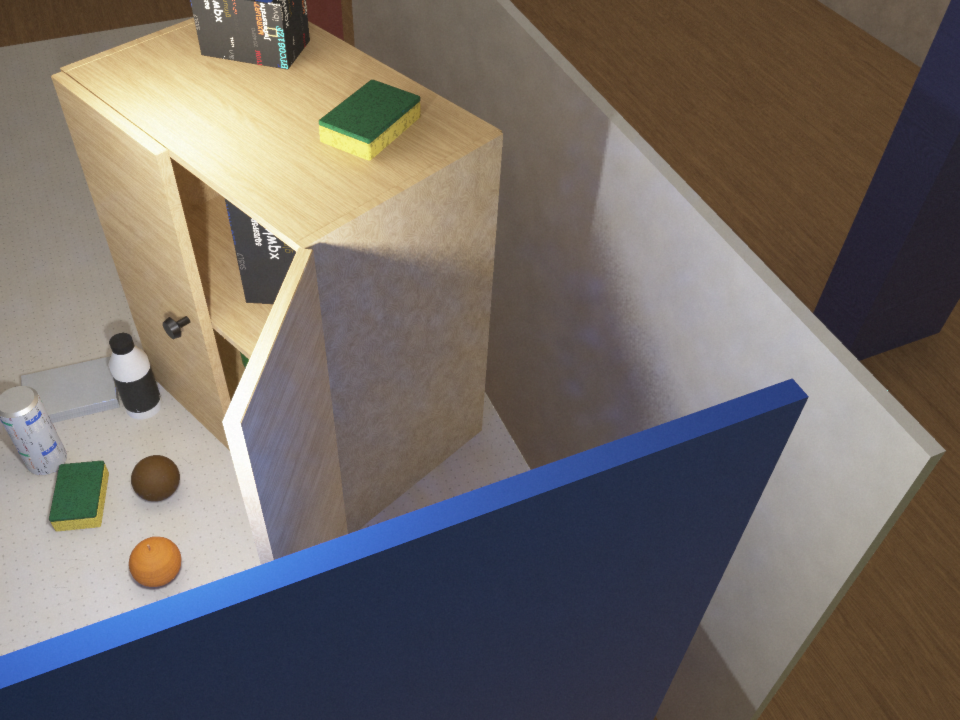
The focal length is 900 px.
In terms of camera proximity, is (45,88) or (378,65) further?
(45,88)

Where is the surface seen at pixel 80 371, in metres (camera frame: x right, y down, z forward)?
(-0.594, 0.017, 1.343)

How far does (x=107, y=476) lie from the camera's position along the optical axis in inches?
48.66

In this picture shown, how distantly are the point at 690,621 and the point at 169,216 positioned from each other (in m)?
0.694

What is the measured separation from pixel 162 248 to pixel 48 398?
0.419 metres

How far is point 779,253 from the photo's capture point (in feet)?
8.827

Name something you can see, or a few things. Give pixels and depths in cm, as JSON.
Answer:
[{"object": "bottle", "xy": [134, 378], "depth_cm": 125.1}, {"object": "ball", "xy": [155, 478], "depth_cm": 118.0}]

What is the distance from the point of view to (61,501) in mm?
1179

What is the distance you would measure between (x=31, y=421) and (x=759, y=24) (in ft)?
10.988

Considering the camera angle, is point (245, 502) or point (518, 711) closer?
point (245, 502)

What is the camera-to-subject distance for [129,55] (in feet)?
3.374

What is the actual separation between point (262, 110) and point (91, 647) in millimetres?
617

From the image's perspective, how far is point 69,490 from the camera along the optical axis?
46.90 inches

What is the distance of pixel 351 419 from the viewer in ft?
3.408

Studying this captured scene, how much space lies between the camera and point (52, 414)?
4.229 ft

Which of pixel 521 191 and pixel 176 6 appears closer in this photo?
pixel 521 191

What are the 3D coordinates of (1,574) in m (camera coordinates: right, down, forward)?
(-0.602, 0.270, 1.138)

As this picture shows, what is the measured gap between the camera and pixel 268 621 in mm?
578
